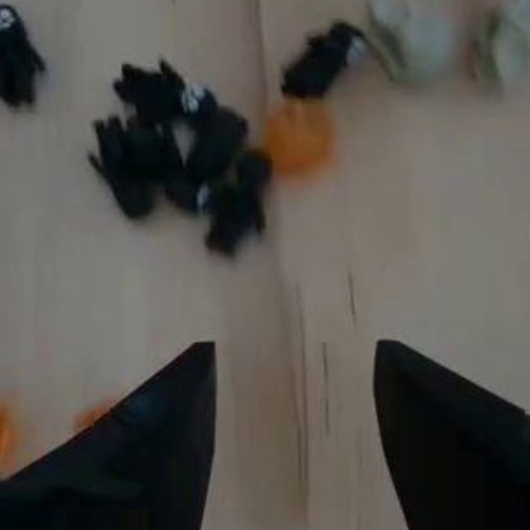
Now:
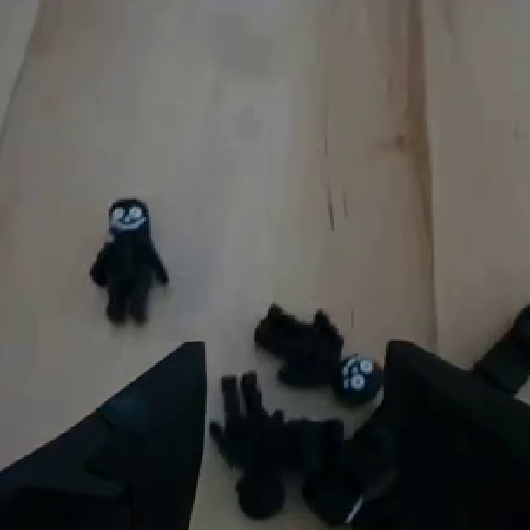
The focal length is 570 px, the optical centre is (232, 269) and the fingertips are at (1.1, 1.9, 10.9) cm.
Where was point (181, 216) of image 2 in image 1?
[44, 13]
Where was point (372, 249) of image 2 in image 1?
[206, 7]
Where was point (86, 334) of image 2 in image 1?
out of view
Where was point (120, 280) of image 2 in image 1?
[6, 72]
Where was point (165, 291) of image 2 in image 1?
[45, 75]
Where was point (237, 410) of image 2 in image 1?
[109, 149]
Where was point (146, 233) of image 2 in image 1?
[19, 30]
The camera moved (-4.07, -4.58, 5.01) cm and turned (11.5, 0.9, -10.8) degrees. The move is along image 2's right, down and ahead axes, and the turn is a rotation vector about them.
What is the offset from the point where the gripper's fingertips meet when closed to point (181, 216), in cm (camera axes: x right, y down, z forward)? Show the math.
In image 1: (44, 13)
Lens distortion: small
Corrected for the turn = (44, 13) rotated by (-11.5, -0.9, 10.8) degrees = (85, 111)
Disparity in y = 111 - 216 = -105 px
Pixels from centre = 111 - 269 = -158 px
Depth = (focal length * move down - pixels from centre * move ahead) / disparity = (570 * (-4.58) - (-158) * 5.01) / (-105) = (-2610.6 - (-791.58)) / (-105) = -1819.02 / (-105) = 17.3 cm
Right of the camera = (x - centre x) * depth / focal length = (181 - 232) * 17.3 / 570 = -1.5 cm
Down from the camera = (y - centre y) * depth / focal length = (216 - 269) * 17.3 / 570 = -1.6 cm
From the fingertips = (right, down, depth) - fingertips = (-1.5, -1.6, 17.3) - (1.1, 1.9, 10.9) = (-2.6, -3.5, 6.4) cm
Would the fingertips close on that exact spot? no
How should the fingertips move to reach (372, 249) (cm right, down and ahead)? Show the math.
In image 1: (206, 7)
Lens distortion: small
Corrected for the turn = (206, 7) rotated by (-11.5, -0.9, 10.8) degrees = (235, 134)
Disparity in x = 235 - 372 = -137 px
Pixels from centre = 235 - 232 = 3 px
Depth = (focal length * move right - pixels from centre * move ahead) / disparity = (570 * (-4.07) - 3 * 5.01) / (-137) = (-2319.9 - 15.03) / (-137) = -2334.93 / (-137) = 17.0 cm
Right of the camera = (x - centre x) * depth / focal length = (372 - 232) * 17.0 / 570 = 4.2 cm
Down from the camera = (y - centre y) * depth / focal length = (249 - 269) * 17.0 / 570 = -0.6 cm
From the fingertips = (right, down, depth) - fingertips = (4.2, -0.6, 17.0) - (1.1, 1.9, 10.9) = (3.1, -2.5, 6.1) cm
Would the fingertips close on that exact spot? no
